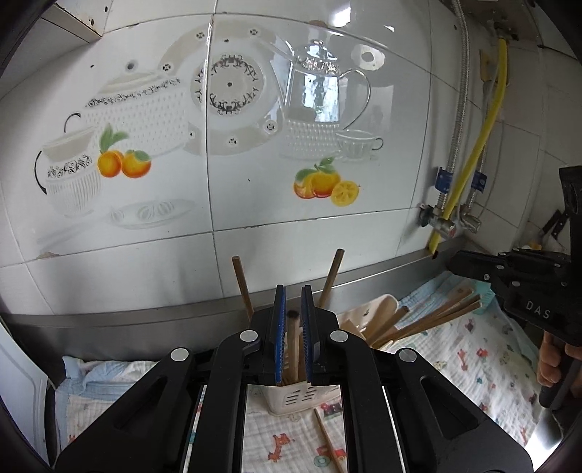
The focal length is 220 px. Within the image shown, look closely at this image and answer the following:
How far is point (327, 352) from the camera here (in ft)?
0.244

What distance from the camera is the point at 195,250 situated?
25.4 centimetres

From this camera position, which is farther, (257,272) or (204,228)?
(257,272)

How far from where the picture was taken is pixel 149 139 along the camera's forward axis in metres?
0.174

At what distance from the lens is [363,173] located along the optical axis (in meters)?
0.292

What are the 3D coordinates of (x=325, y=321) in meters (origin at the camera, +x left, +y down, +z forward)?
(-0.013, 0.037, 0.090)

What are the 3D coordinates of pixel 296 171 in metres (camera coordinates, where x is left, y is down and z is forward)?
(-0.004, -0.074, 0.255)

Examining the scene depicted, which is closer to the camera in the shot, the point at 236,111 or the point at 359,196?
the point at 236,111

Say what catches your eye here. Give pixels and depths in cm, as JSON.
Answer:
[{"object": "wooden spatula", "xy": [382, 313], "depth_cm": 28.8}, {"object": "cream slotted utensil holder", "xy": [297, 398], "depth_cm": 21.5}]

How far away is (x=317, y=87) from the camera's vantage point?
21.1 centimetres

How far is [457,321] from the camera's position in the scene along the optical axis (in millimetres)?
391

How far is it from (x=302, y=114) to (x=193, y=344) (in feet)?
1.156

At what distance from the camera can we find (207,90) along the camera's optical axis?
17.4 centimetres

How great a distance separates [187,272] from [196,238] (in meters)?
0.051

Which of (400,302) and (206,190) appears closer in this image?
(206,190)

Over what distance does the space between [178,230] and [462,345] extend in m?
0.555

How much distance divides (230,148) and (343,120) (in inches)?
5.45

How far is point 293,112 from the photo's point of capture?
218mm
